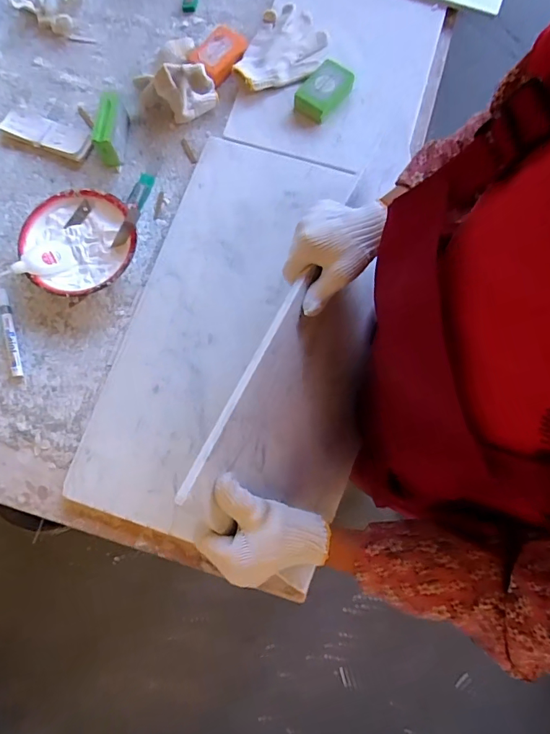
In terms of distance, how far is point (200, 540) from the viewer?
384 millimetres

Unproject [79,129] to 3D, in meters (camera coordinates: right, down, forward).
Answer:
(-0.342, -0.414, 0.765)

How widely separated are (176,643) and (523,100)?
4.910ft

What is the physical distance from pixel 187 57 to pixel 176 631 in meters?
1.454

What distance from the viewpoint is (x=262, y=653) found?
1.310m

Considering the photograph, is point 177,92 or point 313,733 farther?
point 313,733

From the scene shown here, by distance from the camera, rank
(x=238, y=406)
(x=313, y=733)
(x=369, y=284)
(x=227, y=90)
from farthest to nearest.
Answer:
(x=313, y=733), (x=227, y=90), (x=369, y=284), (x=238, y=406)

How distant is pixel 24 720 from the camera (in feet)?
4.158

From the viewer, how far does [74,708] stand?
49.93 inches

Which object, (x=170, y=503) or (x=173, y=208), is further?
(x=173, y=208)

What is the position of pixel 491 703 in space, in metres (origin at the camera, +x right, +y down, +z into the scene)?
(0.641, 0.998, 1.297)

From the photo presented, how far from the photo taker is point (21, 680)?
1.287 meters

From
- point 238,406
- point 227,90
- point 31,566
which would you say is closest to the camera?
point 238,406

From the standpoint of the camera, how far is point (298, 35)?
0.778m

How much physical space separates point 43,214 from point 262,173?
0.353 m

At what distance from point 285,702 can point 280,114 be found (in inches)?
59.44

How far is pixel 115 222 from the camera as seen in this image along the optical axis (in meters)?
0.677

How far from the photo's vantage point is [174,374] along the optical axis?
645 mm

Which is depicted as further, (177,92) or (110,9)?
(110,9)

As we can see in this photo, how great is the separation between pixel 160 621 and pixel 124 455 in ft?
3.178

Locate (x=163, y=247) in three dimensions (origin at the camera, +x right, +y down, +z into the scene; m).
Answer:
(-0.180, -0.193, 0.703)

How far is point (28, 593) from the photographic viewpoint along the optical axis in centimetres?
139.8

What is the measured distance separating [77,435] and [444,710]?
1.375 metres
